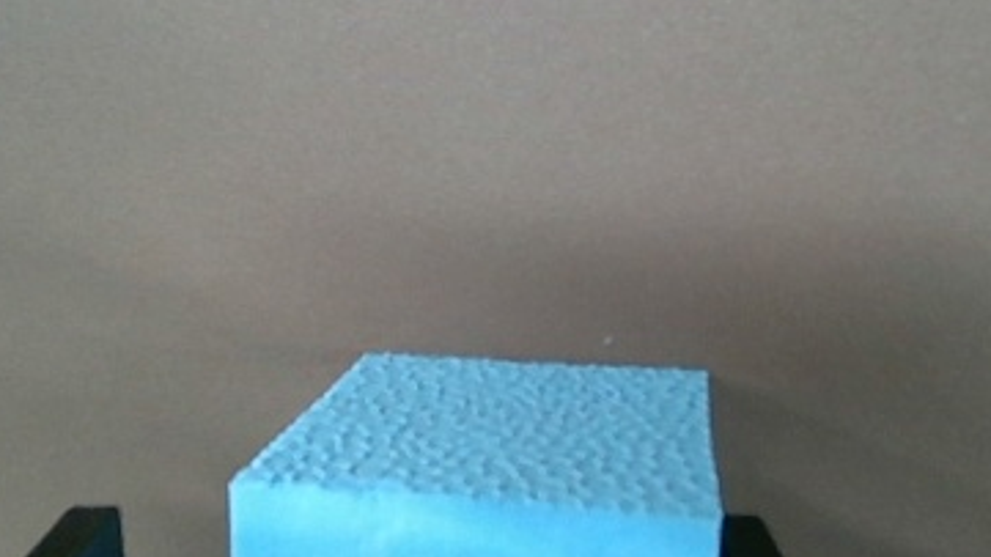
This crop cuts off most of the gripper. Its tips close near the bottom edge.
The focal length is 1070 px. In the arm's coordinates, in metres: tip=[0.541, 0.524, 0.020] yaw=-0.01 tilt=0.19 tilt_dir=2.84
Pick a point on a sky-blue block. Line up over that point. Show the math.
Sky-blue block: pixel (479, 541)
Where the gripper would land: (425, 541)
Offset right in the image ~ 0.016 m
Offset up in the image ~ 0.017 m
Image right, in the arm's axes = (cos(yaw), sin(yaw)) = (cos(-0.01), sin(-0.01)) = (1.000, -0.010)
Image up, in the arm's axes = (-sin(yaw), cos(yaw)) = (0.010, 1.000)
Move = offset right * image right + offset up * image up = 0.016 * (1.000, -0.010) + 0.017 * (0.010, 1.000) = (0.016, 0.017) m
New position = tip + move = (0.541, 0.524) + (0.016, 0.017) = (0.557, 0.541) m
Distance to move = sqrt(0.016**2 + 0.017**2) = 0.023 m
Already lined up (within 0.02 m)? 0.023 >= 0.02, so no
